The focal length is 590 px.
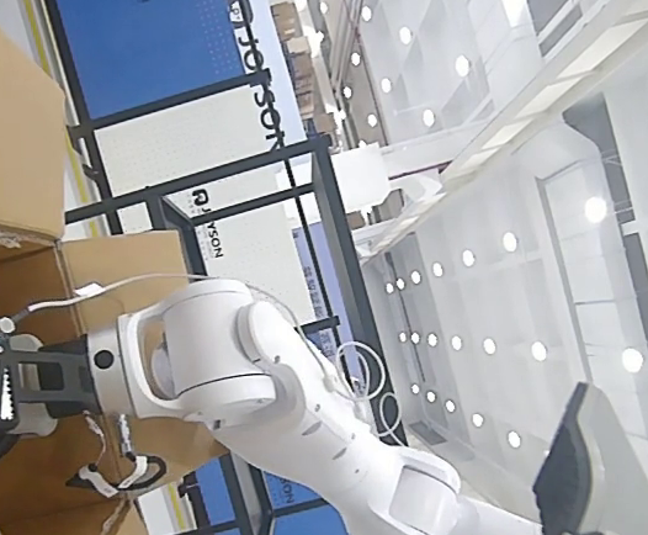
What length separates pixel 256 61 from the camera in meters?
3.326

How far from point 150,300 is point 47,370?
162 millimetres

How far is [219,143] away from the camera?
326.2 centimetres

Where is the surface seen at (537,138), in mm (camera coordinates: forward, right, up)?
(6206, 2106, 1253)

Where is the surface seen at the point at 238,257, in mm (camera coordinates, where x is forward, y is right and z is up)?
(3232, -464, 55)

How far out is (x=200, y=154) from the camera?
3243mm

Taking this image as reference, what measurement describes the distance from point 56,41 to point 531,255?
4931 mm

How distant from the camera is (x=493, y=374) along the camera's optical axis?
22.685 ft

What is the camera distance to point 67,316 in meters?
0.470

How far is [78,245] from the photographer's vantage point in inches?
19.26

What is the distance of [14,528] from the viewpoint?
0.442 meters

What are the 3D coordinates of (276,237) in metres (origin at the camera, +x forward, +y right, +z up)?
(3.249, -0.258, 0.159)

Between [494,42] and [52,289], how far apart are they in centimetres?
616.7

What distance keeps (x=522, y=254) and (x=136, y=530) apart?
6.465 metres

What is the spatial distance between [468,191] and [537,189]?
88.2 cm

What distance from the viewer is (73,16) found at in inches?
126.35

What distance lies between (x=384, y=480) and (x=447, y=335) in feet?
22.162

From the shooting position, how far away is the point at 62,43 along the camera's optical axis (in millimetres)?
3200
